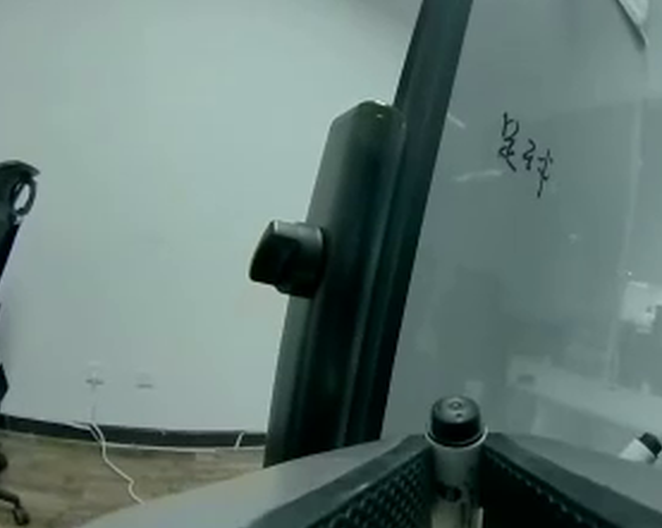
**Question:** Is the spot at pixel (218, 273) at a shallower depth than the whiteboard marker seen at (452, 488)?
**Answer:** No

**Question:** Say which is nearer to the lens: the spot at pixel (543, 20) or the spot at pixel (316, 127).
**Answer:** The spot at pixel (543, 20)

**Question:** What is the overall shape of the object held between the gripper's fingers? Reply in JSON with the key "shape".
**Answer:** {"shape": "cylinder"}

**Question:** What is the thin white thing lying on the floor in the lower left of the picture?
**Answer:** It is a white cable running down from the wall onto the floor.

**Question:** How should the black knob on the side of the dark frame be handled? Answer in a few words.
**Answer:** Grip it firmly and turn gently.

